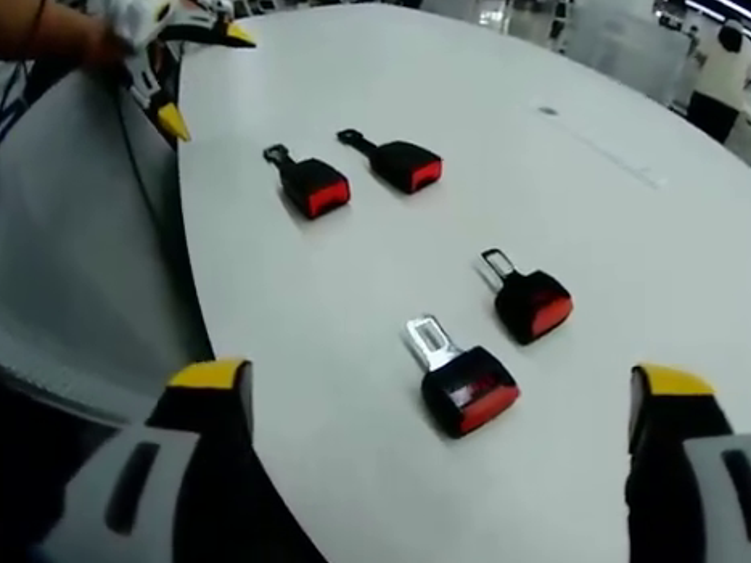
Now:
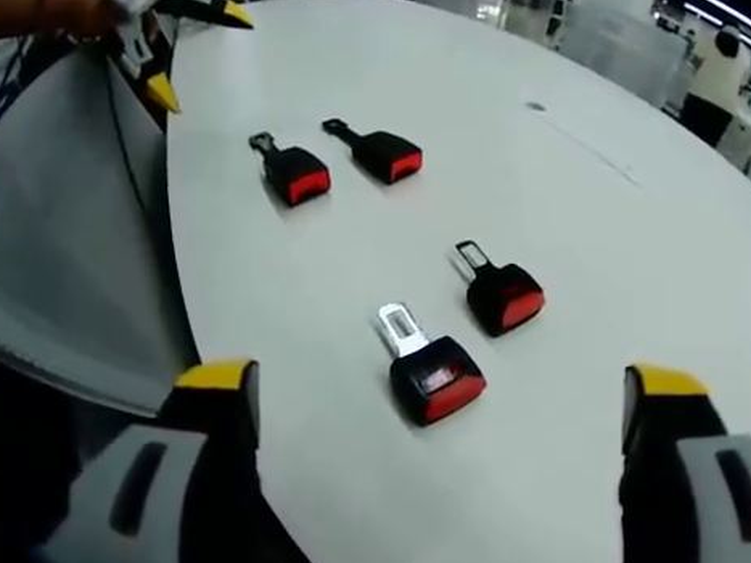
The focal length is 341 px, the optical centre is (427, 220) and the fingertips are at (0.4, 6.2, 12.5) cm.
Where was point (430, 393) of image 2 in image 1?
[465, 405]
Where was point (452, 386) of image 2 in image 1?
[487, 397]
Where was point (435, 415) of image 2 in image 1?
[469, 427]
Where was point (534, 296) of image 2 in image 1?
[563, 302]
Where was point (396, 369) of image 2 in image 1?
[428, 382]
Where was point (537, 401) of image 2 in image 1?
[569, 407]
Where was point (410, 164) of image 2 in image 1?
[431, 173]
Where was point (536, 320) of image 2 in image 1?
[565, 327]
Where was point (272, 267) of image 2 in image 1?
[294, 282]
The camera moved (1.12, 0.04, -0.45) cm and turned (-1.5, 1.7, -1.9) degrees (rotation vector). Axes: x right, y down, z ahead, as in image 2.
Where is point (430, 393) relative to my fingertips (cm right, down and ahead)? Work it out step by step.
Same point in image 1: (465, 405)
Lens distortion: too large to triangulate
Estimated depth ≈ 18.4 cm
Right of the camera ≈ 0.2 cm
Down from the camera ≈ 10.3 cm
Offset = (right, down, depth) - fingertips = (0.2, 10.3, 18.4) - (0.4, 6.2, 12.5) = (-0.2, 4.1, 5.9) cm
Between the fingers? no
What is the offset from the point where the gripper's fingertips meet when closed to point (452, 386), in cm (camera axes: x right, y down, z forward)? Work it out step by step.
Same point in image 1: (487, 397)
Lens distortion: too large to triangulate
Estimated depth ≈ 18.9 cm
Right of the camera ≈ 1.5 cm
Down from the camera ≈ 10.1 cm
Offset = (right, down, depth) - fingertips = (1.5, 10.1, 18.9) - (0.4, 6.2, 12.5) = (1.1, 3.9, 6.4) cm
Between the fingers? no
